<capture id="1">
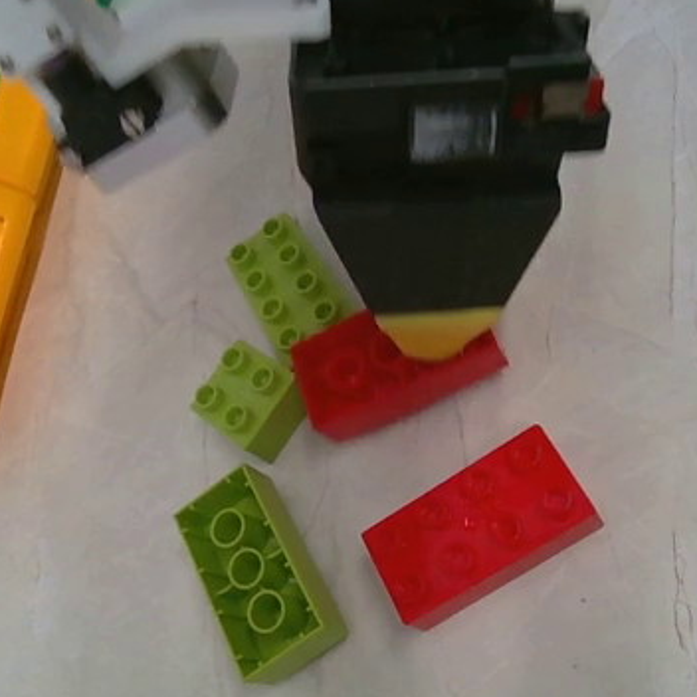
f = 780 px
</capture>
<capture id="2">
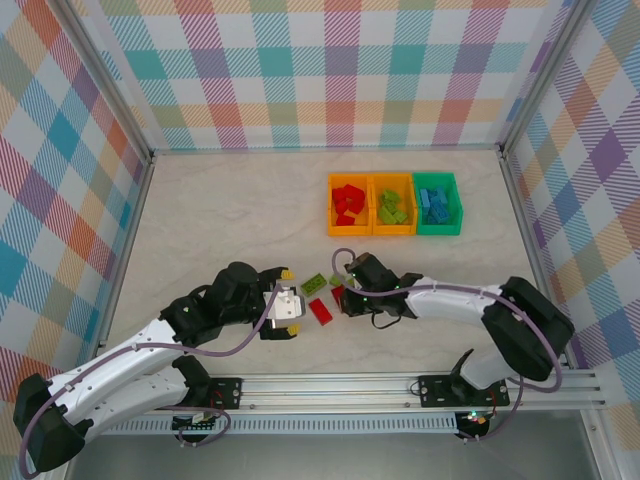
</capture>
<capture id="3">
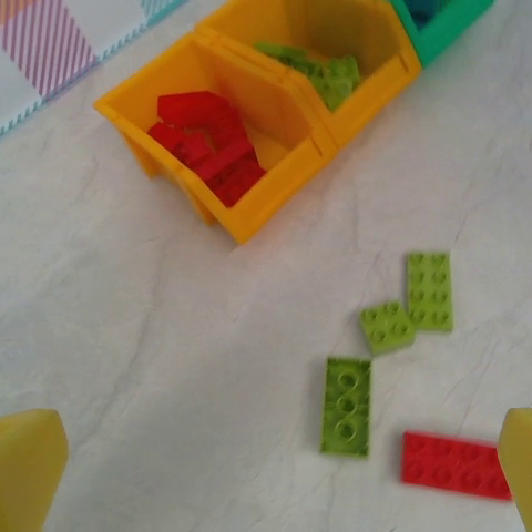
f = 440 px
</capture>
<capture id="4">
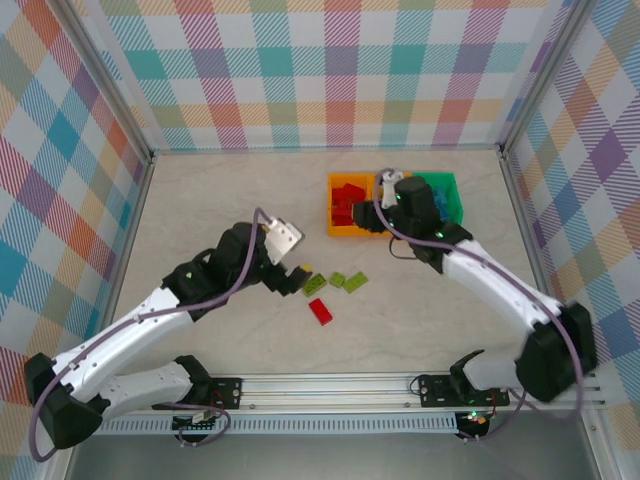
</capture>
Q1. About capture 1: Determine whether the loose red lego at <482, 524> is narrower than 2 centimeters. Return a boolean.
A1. false

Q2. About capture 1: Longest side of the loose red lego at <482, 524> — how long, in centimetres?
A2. 6.3

